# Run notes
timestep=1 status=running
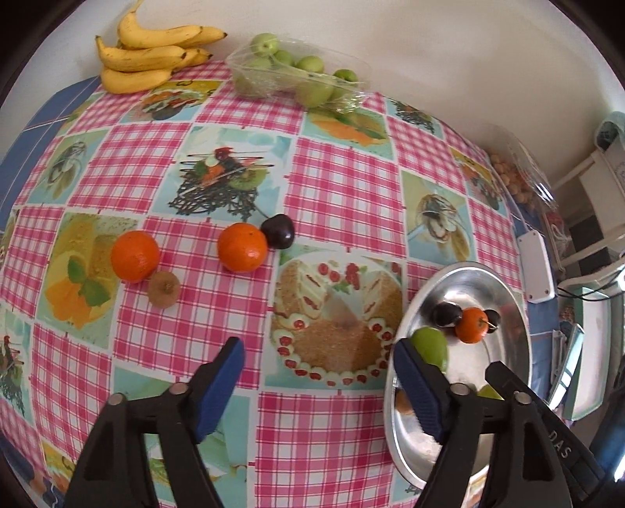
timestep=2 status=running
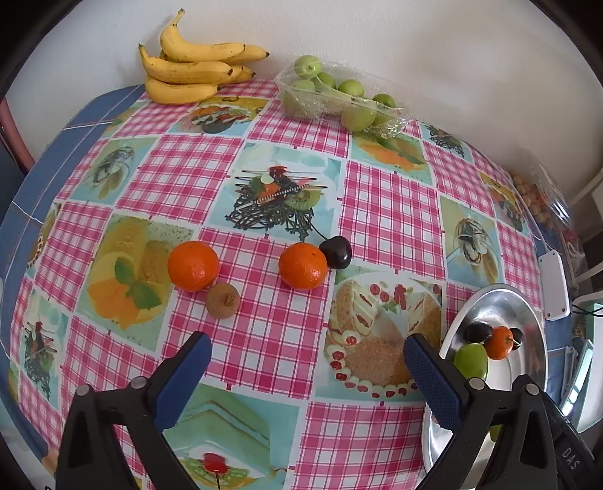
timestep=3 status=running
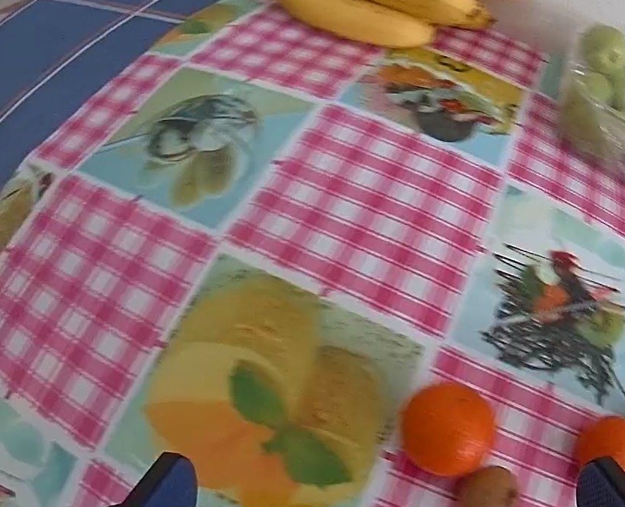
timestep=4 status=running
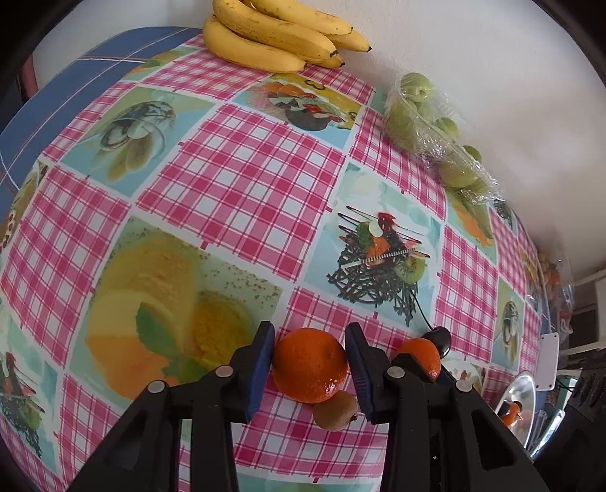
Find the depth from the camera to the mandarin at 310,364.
9.7cm.

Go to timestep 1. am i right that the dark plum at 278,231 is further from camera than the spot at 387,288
No.

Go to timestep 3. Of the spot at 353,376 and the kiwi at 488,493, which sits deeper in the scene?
The spot at 353,376.

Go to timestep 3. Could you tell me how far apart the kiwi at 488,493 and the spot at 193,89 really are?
29.8cm.

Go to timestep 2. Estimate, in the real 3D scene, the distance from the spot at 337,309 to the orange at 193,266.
11.4cm.

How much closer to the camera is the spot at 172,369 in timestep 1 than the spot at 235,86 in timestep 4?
3.3cm.

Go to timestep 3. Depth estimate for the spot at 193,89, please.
30.0cm.

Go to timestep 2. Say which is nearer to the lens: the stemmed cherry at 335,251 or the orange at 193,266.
The orange.

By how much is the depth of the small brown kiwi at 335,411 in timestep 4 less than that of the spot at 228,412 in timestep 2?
3.2cm.

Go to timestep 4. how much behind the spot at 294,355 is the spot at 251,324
2.9cm.

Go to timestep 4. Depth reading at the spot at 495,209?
28.6cm.

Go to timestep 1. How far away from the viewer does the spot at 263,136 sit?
21.6cm.

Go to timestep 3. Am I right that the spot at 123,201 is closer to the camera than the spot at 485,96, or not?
Yes.

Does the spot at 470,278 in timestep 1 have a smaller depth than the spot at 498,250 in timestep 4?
Yes.

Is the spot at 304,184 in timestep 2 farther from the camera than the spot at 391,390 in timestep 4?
Yes.

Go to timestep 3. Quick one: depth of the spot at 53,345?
20.2cm.

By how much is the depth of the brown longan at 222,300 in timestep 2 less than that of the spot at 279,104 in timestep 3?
14.0cm.

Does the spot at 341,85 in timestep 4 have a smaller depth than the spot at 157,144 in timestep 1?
No.

